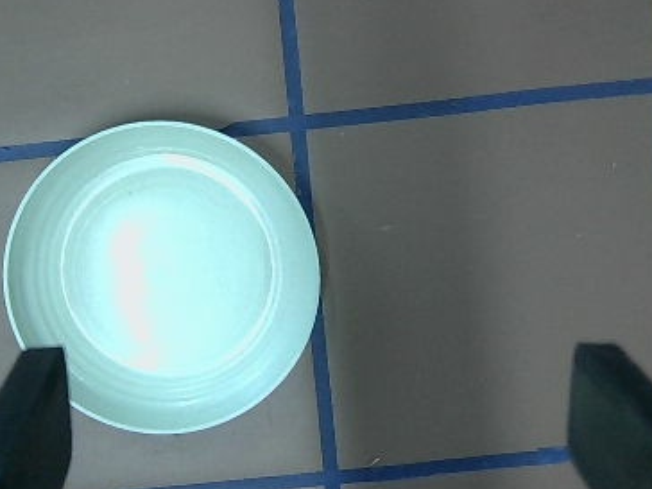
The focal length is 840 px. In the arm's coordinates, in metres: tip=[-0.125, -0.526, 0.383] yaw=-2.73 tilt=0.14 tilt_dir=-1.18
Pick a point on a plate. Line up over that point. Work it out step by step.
Plate: at (162, 257)
Going straight down, the gripper lands at: (289, 186)
Error right in the picture ≈ -0.081 m
Error up in the picture ≈ -0.045 m
Picture right, in the arm's axes = (cos(yaw), sin(yaw)) = (cos(-2.73), sin(-2.73)) = (-0.916, -0.400)
Picture up, in the arm's axes = (-sin(yaw), cos(yaw)) = (0.400, -0.916)
Move = error right · picture right + error up · picture up = -0.081 · (-0.916, -0.400) + (-0.045) · (0.400, -0.916) = (0.056, 0.074) m
New position = tip + move = (-0.125, -0.526) + (0.056, 0.074) = (-0.069, -0.452) m
Length of the move = √(0.056² + 0.074²) = 0.093 m
Lined up already (within 0.02 m)? 0.093 ≥ 0.02, so no
